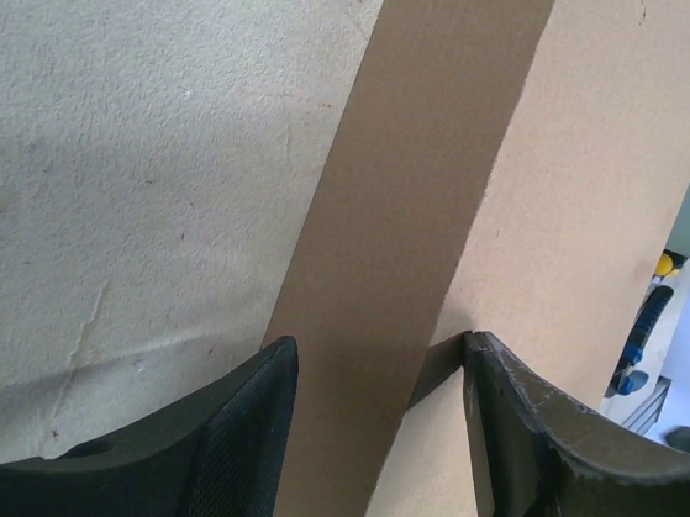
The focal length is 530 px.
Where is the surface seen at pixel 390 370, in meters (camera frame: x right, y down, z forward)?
(0.012, 0.029, 0.136)

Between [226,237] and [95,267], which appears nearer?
[95,267]

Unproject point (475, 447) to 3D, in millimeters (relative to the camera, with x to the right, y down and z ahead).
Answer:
(34, 49, 135)

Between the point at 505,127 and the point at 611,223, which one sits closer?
the point at 505,127

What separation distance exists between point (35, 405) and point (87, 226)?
1.78 inches

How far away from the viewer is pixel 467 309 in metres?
0.14

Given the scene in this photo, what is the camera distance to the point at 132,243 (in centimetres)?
13.9

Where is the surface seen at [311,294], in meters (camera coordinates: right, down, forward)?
(-0.009, 0.011, 0.162)

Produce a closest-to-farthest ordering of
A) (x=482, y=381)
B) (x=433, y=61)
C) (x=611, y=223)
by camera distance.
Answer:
(x=482, y=381) < (x=433, y=61) < (x=611, y=223)

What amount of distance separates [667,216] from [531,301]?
0.13 metres

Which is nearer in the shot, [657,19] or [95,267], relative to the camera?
[95,267]

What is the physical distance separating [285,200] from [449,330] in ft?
0.21

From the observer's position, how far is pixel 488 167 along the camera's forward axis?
0.411 feet

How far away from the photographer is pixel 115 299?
0.14m

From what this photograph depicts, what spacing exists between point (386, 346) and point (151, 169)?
0.07 m

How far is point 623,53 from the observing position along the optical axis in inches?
6.00

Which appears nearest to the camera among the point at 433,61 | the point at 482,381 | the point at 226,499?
the point at 226,499

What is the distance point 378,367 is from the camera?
138mm

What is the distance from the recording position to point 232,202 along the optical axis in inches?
6.05

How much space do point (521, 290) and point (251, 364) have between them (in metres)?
0.08

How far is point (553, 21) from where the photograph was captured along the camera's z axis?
122mm

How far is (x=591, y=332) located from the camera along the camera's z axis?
0.706 ft

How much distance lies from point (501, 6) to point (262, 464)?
122mm
